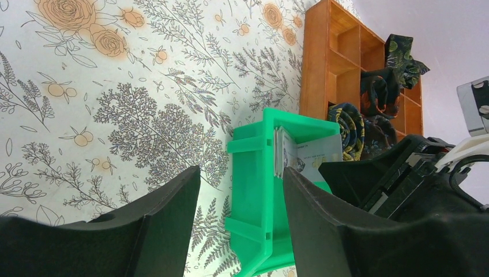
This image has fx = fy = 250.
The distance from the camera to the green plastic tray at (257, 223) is 244 millimetres.
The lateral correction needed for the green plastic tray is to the right.
